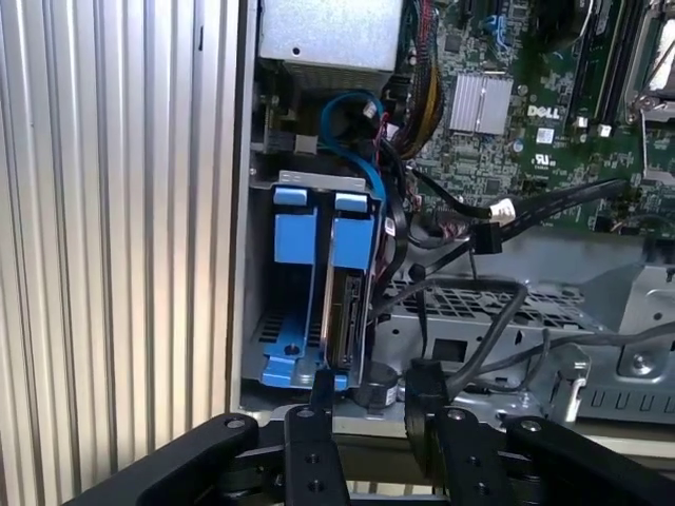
With only leftward moves allowed in the camera's view, which of the blue carrier or the black plug @ (487, 238) should be moved to close the gap between them? -> The black plug
If the disk were pushed sideways until it fit snugly against the black plug @ (487, 238), which way would it travel in the photo, left or right? -> Right
Coming at the white-tipped plug @ (503, 209) from the side opposite the blue carrier: is that the left or right in the camera image? -> Right
